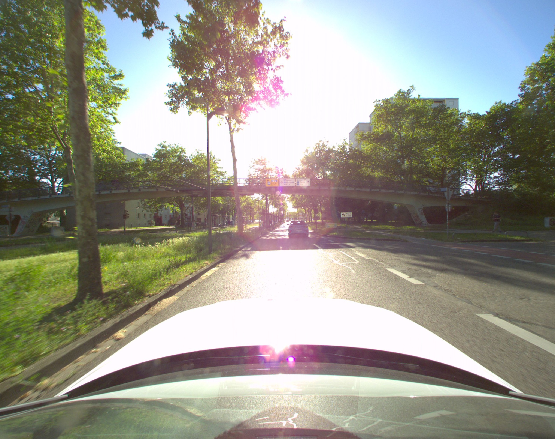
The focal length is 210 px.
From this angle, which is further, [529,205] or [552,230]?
[529,205]

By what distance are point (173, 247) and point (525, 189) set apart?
123 feet

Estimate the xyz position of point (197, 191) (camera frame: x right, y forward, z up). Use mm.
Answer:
(-10337, 25465, 3177)

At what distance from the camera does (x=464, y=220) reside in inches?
983

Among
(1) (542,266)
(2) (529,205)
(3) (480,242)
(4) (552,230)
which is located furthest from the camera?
(2) (529,205)

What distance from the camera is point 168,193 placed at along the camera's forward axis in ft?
86.9

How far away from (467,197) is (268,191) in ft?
86.5

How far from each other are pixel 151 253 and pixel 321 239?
11143 mm

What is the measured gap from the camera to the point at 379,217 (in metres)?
45.9

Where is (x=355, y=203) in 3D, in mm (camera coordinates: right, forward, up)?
(19759, 55234, 3800)

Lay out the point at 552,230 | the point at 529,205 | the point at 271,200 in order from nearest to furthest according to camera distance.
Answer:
the point at 552,230, the point at 529,205, the point at 271,200

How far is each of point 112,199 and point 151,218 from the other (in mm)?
35268

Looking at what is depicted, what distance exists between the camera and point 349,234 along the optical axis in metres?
17.1

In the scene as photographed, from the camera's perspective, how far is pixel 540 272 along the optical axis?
5.33 meters

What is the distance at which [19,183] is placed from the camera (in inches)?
1285

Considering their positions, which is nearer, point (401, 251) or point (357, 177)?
point (401, 251)

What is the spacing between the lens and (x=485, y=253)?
804 cm

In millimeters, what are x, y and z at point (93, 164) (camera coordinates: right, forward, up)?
(-3353, 3701, 949)

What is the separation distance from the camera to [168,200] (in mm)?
40297

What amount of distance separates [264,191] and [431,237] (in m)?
18.6

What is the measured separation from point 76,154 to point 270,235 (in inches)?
685

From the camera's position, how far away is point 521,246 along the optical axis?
990 cm

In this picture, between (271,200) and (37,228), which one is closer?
(37,228)
